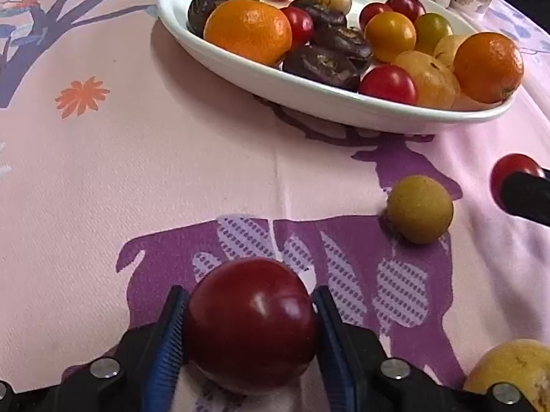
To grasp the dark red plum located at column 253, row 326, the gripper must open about 3.8 centimetres.
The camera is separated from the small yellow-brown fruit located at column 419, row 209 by 14.3 centimetres.
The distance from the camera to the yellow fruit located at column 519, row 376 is 8.7 centimetres.
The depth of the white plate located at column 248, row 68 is 16.1 centimetres.
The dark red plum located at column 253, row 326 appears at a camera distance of 9.5 centimetres.
